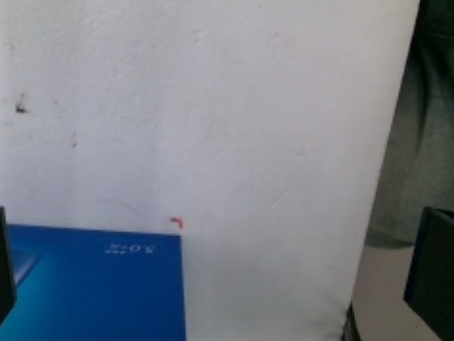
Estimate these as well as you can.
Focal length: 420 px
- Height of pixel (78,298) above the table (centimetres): 9.5
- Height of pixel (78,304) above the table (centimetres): 10.0
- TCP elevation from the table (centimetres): 18.5
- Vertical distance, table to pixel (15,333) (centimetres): 12.7
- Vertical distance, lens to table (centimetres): 28.9
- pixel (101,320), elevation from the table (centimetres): 11.3
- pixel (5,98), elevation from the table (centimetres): 0.0
